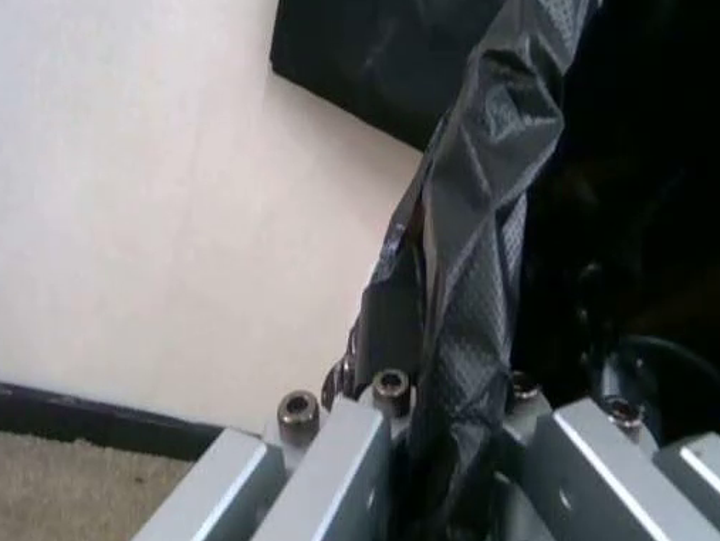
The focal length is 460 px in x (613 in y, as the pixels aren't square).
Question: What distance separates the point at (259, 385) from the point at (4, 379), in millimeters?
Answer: Roughly 276 millimeters.

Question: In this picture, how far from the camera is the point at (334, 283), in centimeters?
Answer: Roughly 51.9 centimeters.

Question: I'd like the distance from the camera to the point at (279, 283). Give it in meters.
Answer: Roughly 0.514 meters.

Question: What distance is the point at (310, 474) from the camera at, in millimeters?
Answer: Roughly 74 millimeters.

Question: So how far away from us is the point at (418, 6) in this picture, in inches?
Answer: Roughly 14.9 inches.

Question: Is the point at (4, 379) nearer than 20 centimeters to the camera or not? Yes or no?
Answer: No.

